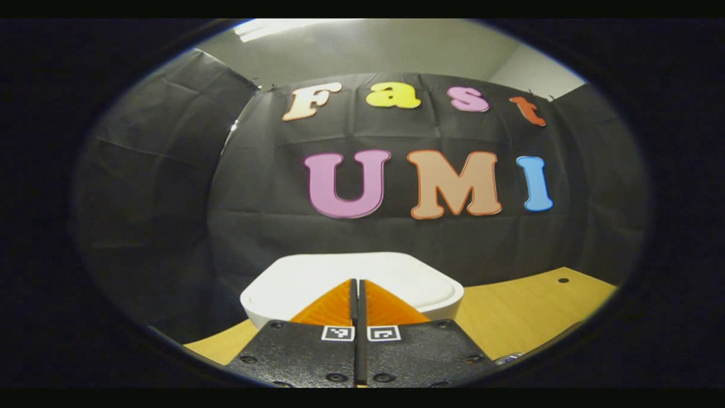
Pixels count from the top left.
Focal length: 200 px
1. What's nearer the camera in this picture, the point at 334,116 or the point at 468,170?
The point at 468,170.
2. How far back from the lens is the point at 348,334?
Roughly 6.6 centimetres.
3. If I'm looking through this camera, how far away is the point at 417,167?
Roughly 60.9 centimetres.
4. How long would a straight line from the point at 334,116 to the point at 230,303 be?
Roughly 108.2 centimetres.
5. Can you measure the point at 468,170 to the point at 434,137?
Roughly 17.9 centimetres.
